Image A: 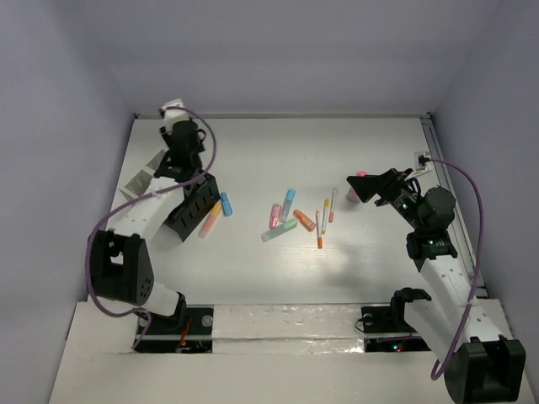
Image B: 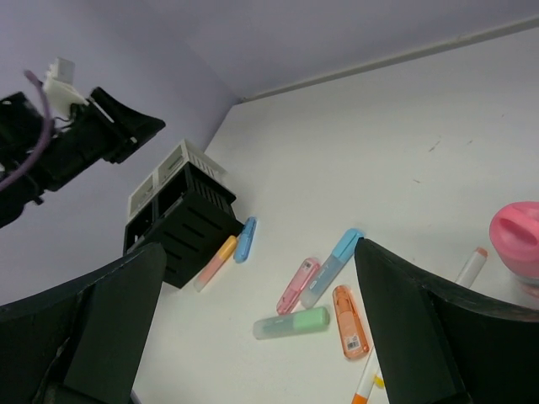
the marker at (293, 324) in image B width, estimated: 26 mm.
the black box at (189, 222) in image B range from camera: 558 mm.
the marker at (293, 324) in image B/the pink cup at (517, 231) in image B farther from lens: The marker.
